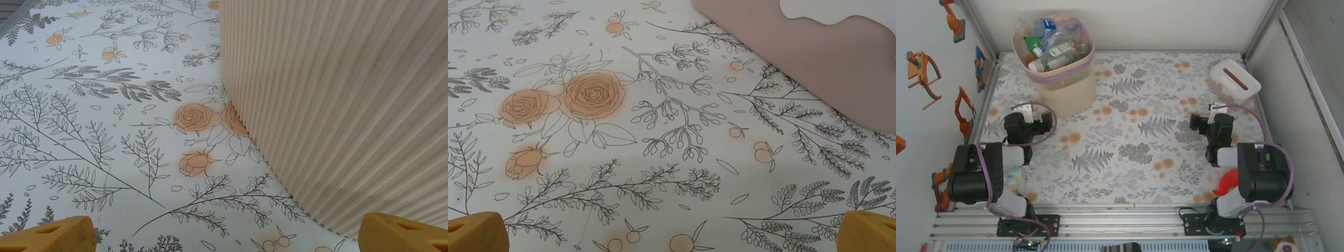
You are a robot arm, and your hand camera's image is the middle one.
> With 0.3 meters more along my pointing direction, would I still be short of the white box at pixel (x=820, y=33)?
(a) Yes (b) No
b
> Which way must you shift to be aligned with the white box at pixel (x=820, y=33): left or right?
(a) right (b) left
a
